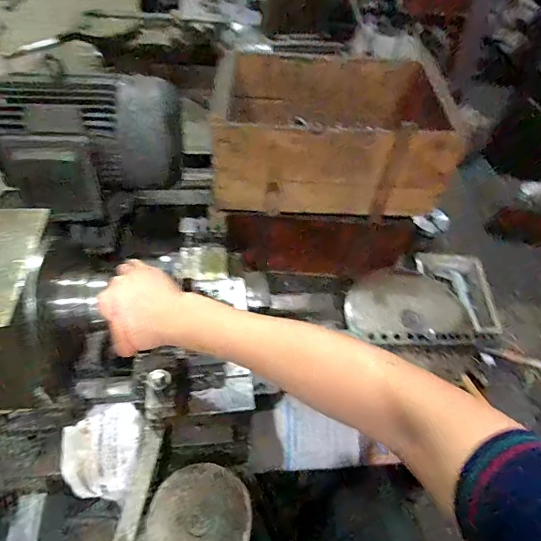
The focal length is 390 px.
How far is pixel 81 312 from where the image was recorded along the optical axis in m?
0.44

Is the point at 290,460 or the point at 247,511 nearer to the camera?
the point at 247,511

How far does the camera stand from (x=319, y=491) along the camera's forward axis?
593 mm

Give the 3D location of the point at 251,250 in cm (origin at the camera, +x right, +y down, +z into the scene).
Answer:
(-3.7, -4.0, 77.3)

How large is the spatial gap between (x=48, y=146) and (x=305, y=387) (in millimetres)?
558

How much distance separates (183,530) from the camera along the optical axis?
1.239 feet

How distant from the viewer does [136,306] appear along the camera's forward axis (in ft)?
1.25

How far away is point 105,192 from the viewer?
662 mm

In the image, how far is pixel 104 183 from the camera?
65.7 cm

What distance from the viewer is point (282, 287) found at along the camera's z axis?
78.5 centimetres

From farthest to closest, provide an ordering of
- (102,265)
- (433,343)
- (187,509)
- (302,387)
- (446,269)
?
1. (446,269)
2. (102,265)
3. (433,343)
4. (187,509)
5. (302,387)

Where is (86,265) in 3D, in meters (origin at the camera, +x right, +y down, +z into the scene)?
(-0.319, -0.009, 0.686)

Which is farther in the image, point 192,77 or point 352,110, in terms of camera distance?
point 192,77

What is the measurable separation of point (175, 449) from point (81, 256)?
39.6 cm

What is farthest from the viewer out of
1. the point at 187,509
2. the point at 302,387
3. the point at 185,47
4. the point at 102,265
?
the point at 185,47

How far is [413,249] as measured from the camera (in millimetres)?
782

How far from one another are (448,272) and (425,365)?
1.059 ft

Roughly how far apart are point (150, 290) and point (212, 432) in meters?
0.18

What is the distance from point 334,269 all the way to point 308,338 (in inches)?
17.66

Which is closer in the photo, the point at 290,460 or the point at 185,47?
the point at 290,460

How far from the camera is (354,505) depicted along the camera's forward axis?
1.873 ft

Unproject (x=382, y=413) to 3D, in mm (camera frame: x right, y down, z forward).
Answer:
(82, 105, 289)

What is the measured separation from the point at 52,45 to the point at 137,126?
0.76 meters
